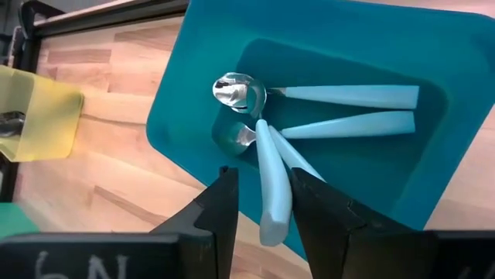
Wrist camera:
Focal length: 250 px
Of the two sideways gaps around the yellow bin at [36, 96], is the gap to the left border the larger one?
No.
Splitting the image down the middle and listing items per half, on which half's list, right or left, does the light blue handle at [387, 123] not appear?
Left.
